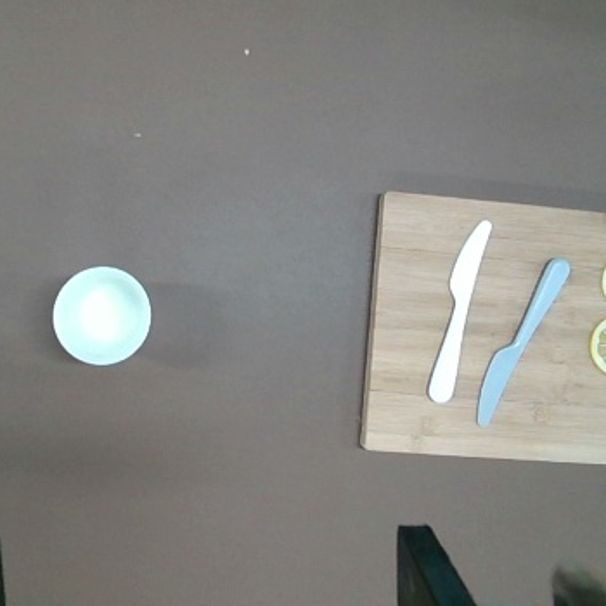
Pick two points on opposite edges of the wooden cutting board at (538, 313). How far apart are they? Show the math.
True size ≈ 23.8 cm
Edge pixels: (528, 458), (547, 208)
Size in the image = sqrt((547 - 528)^2 + (458 - 208)^2) = 251 px
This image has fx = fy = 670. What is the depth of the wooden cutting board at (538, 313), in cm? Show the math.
Distance from the camera = focal length * true size / size in the image = 670 * 23.8 / 251 = 63.5 cm
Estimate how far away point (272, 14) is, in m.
0.621
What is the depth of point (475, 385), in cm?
62.3
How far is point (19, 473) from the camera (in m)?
0.595
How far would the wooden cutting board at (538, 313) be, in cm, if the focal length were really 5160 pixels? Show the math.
Distance from the camera = focal length * true size / size in the image = 5160 * 23.8 / 251 = 489.3 cm
